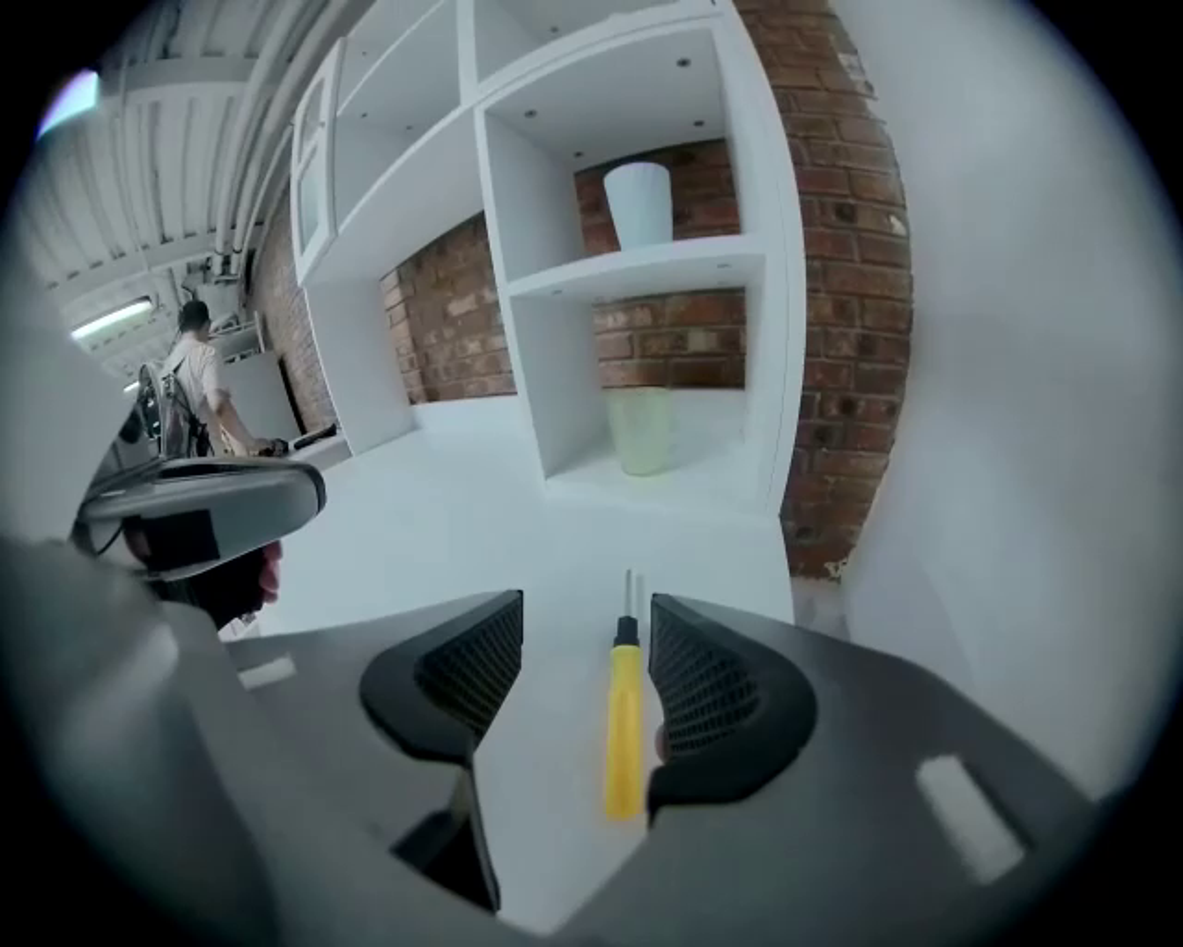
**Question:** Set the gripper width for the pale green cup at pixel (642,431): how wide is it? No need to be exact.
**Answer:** around 0.07 metres

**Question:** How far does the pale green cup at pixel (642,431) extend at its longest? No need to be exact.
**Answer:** around 0.11 metres

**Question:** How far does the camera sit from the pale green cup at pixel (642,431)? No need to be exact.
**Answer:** around 0.32 metres

